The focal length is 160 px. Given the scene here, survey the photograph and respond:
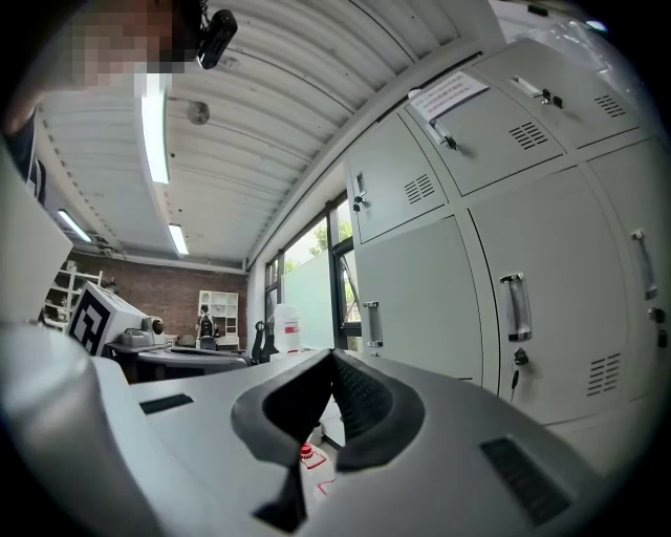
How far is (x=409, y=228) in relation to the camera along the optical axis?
353 mm

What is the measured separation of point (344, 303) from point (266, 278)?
2636 mm

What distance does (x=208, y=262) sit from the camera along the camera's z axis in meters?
3.339

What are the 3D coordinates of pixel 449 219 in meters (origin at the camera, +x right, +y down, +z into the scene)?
(0.234, -0.103, 0.278)

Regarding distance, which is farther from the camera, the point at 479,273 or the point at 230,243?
the point at 230,243

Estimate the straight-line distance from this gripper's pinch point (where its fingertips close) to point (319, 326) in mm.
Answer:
1818

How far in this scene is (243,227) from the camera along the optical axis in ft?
8.639

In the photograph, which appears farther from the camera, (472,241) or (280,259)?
(280,259)

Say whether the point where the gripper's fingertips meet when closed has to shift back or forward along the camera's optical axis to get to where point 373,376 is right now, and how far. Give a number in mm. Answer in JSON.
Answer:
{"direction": "back", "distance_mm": 39}

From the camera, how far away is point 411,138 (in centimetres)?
35.5

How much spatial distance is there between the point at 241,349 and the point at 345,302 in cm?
340.8

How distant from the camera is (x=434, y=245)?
299 mm

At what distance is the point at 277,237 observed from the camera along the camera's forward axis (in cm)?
259.8

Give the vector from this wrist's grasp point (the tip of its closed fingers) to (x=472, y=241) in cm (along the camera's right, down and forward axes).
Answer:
(26.3, -10.5, 13.4)

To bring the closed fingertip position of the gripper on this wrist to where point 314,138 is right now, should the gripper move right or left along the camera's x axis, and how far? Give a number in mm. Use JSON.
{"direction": "left", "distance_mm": 216}

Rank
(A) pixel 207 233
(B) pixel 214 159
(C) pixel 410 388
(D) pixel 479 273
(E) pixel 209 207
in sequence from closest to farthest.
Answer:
(C) pixel 410 388
(D) pixel 479 273
(B) pixel 214 159
(E) pixel 209 207
(A) pixel 207 233

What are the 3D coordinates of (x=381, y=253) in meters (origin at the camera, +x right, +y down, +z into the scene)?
(0.120, -0.043, 0.407)

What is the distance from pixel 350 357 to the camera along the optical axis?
97mm

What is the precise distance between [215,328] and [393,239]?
3637 millimetres

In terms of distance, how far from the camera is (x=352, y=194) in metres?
0.530

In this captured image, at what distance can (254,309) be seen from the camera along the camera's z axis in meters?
3.240

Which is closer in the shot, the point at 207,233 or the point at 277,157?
the point at 277,157

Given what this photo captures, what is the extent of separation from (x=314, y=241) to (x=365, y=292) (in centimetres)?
186.8

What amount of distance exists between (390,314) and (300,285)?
2.035m

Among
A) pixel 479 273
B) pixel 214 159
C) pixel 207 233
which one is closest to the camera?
pixel 479 273

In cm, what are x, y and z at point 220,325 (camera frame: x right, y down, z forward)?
(-278.0, 136.2, 322.3)

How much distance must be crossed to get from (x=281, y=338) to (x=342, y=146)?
1894 mm
